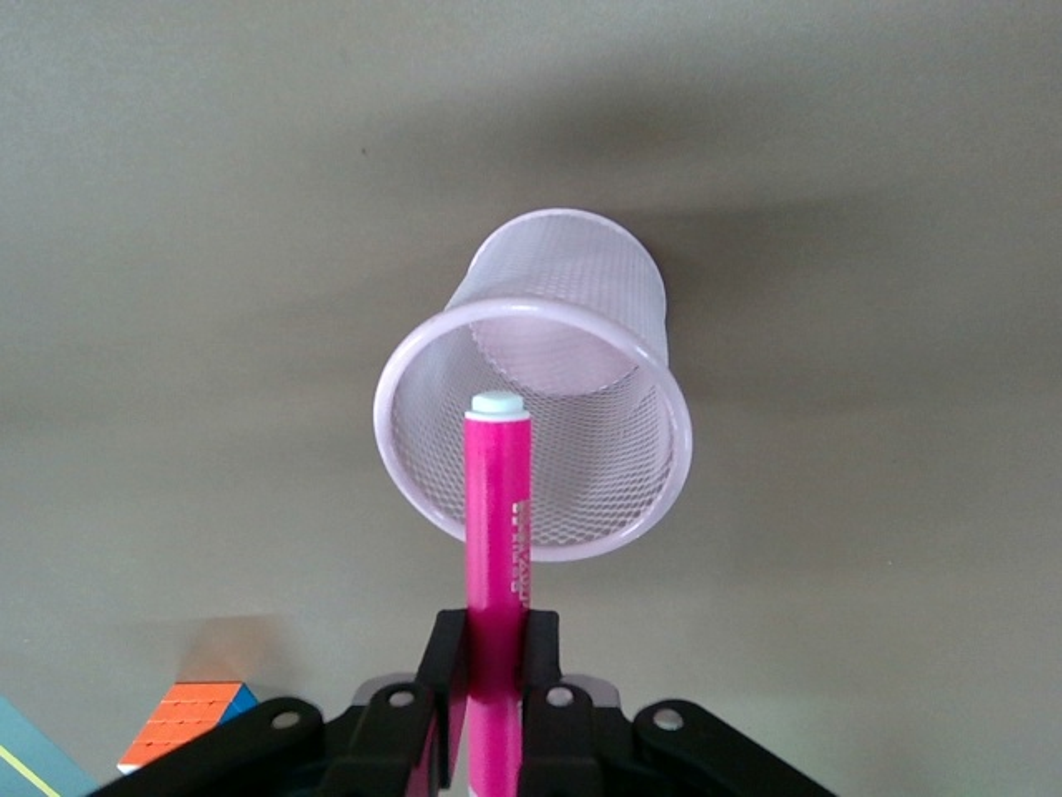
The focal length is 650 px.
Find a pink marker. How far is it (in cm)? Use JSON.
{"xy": [500, 422], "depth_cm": 13.8}
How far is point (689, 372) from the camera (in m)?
0.27
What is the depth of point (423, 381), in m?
0.20
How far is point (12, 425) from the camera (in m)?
0.34
